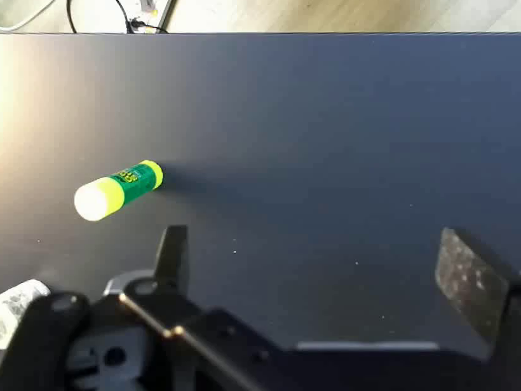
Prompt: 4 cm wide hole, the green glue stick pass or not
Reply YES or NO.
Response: YES.

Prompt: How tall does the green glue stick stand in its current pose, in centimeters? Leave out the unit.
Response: 11.5

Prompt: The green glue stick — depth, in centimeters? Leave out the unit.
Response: 37.9

